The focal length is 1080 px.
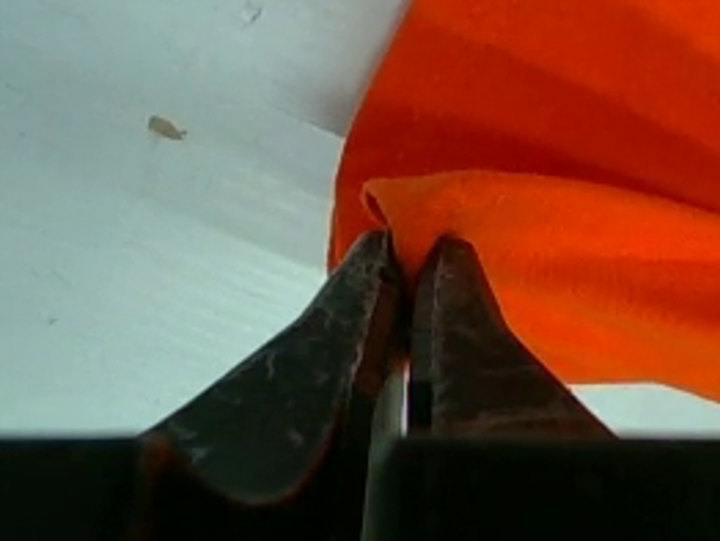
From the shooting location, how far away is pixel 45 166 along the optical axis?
0.694ft

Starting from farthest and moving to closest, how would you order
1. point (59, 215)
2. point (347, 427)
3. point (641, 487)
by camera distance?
point (59, 215), point (347, 427), point (641, 487)

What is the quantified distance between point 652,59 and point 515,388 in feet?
0.409

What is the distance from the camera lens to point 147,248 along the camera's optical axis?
0.223 meters

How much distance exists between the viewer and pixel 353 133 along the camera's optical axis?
204mm

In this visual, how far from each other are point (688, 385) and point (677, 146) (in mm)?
59

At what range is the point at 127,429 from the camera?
0.835 ft

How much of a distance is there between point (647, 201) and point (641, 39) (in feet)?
0.110

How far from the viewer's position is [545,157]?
210mm

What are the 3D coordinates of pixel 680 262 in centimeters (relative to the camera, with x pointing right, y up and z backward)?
(6.6, 0.2, -21.8)

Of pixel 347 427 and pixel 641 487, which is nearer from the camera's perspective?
pixel 641 487

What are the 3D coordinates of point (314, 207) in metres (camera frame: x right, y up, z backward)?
(-0.009, 0.013, -0.216)

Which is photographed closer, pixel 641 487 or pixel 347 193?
pixel 641 487

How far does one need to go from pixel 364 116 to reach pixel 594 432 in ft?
0.421

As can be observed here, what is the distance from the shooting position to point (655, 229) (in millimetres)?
213

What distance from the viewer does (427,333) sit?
107 mm

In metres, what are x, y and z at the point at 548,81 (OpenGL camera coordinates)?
(0.036, 0.036, -0.200)

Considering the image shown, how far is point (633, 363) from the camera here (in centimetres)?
23.4

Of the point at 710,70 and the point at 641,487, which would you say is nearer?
the point at 641,487

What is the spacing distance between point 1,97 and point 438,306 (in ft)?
0.397

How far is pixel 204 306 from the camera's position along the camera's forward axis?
0.232 meters

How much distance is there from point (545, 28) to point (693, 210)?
5.1 centimetres

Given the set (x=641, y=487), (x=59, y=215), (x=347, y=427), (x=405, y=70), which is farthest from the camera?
(x=59, y=215)
